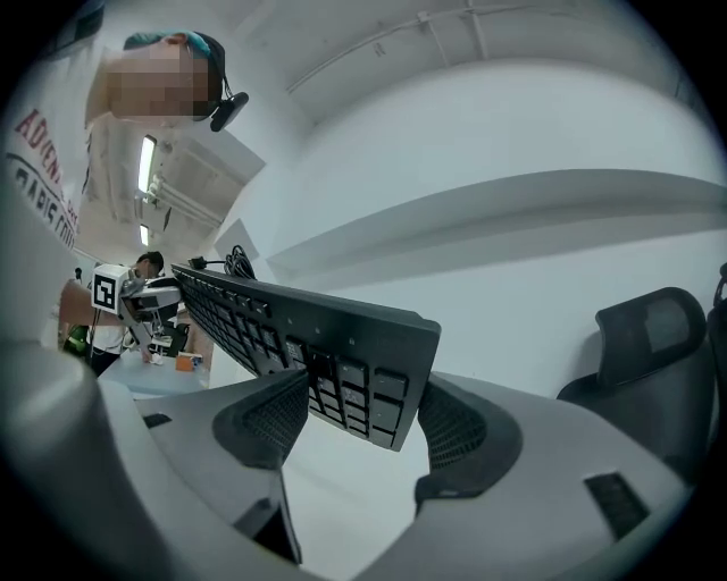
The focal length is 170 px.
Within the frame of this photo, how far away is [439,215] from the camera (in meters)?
0.466

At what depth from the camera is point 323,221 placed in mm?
582

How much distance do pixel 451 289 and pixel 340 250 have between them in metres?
0.434

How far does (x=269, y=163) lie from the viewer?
85.3cm

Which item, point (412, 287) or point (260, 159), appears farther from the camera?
point (260, 159)

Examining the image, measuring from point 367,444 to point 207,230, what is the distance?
416.9cm

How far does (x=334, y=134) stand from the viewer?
87.8 centimetres

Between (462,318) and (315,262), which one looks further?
(315,262)

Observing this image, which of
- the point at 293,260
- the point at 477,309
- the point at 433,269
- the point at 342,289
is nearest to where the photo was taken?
the point at 477,309

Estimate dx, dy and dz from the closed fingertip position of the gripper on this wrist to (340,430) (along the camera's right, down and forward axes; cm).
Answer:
(-6.6, 41.2, 35.2)

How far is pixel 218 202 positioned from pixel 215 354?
277.9cm

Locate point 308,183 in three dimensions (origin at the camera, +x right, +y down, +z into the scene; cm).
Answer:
(-27.5, -53.0, 77.0)

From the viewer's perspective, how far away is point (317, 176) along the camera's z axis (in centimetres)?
74.5

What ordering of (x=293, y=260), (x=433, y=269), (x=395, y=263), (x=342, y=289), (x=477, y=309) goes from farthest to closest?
(x=293, y=260) → (x=342, y=289) → (x=395, y=263) → (x=433, y=269) → (x=477, y=309)

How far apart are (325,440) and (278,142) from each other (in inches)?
65.68

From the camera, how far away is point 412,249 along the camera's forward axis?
560mm

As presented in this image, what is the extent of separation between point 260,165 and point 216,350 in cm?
113.6

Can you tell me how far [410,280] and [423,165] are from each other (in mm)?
361

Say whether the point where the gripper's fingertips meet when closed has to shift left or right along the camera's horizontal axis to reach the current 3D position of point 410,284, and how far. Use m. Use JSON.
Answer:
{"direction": "right", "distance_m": 0.157}

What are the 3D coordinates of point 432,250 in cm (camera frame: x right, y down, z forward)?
(22.4, -12.1, 52.5)

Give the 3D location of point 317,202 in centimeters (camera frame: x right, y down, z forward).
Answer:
(-18.6, -35.0, 64.9)

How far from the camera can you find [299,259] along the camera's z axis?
0.742m

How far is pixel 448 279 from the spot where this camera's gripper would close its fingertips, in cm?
45.2

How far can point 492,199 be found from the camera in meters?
0.377

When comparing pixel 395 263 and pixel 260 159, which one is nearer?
pixel 395 263

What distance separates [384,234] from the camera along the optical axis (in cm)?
57.1

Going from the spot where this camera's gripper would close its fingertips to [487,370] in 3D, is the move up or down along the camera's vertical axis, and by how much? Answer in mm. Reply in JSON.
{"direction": "down", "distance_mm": 151}
